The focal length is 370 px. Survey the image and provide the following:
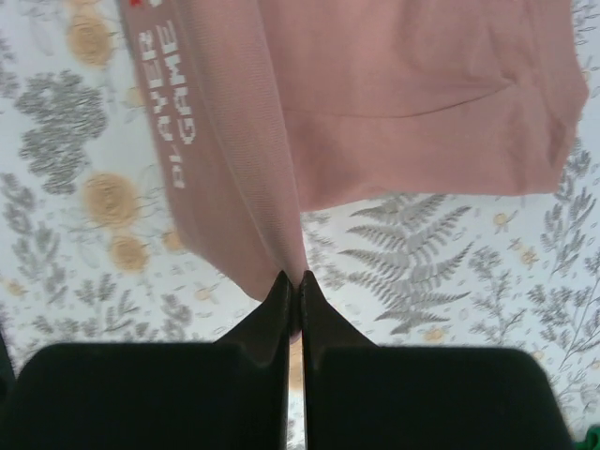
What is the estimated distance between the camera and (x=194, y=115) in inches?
6.57

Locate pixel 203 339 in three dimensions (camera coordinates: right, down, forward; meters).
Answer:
(-0.080, 0.092, 0.305)

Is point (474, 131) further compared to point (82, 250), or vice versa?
point (82, 250)

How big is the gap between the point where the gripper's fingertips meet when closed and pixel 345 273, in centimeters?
14.3

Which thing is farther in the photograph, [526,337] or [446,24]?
[526,337]

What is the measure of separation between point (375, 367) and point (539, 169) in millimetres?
289

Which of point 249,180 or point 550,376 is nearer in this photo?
point 249,180

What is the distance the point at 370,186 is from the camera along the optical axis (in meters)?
0.259

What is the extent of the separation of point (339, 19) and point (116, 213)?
0.204 meters

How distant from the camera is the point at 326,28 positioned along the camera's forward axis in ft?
0.751

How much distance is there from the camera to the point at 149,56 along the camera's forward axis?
19.3 cm

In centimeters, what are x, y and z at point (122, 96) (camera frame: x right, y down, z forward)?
(-11.9, -8.9, 24.4)

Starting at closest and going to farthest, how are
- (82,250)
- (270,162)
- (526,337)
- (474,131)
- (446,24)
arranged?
(270,162) < (446,24) < (474,131) < (82,250) < (526,337)

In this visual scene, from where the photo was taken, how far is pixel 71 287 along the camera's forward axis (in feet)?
0.946

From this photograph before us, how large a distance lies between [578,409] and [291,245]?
364 millimetres

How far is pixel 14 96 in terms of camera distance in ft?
0.796

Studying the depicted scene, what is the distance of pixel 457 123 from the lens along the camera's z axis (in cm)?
25.1

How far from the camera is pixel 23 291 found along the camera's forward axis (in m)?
0.289

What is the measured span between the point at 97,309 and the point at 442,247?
0.911ft

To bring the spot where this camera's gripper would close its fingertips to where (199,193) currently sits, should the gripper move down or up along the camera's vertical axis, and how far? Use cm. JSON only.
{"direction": "up", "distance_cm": 3.7}

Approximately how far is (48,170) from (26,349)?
0.522 ft

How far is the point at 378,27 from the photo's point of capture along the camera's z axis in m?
0.231

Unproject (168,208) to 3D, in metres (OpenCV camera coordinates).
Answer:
(-0.096, -0.015, 0.268)

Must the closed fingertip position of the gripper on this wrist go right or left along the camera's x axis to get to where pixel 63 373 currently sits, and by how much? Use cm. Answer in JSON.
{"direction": "left", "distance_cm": 1.9}

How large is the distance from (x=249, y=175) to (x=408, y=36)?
17.3 cm

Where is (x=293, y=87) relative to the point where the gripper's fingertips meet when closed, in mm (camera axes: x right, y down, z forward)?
(-3, -111, 90)

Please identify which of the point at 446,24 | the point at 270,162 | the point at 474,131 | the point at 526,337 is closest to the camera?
the point at 270,162
